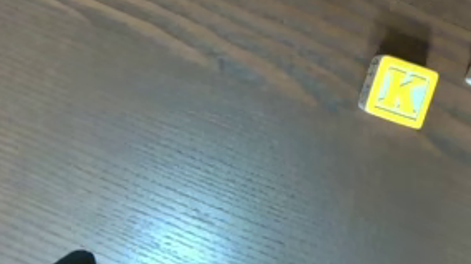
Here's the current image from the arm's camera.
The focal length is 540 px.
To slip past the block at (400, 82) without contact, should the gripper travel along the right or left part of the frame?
left
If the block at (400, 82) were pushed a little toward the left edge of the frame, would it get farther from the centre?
no
